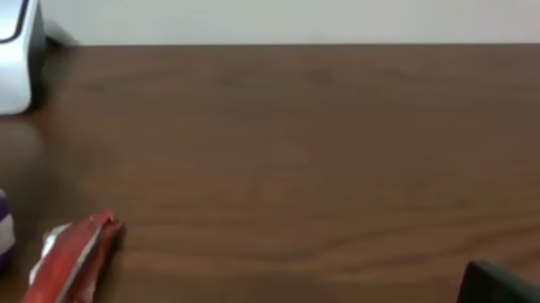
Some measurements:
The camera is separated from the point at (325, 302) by 31.0 cm.
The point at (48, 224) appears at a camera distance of 34.4 cm.
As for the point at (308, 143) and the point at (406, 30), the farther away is the point at (406, 30).
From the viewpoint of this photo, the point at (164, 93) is 49.8 cm away.
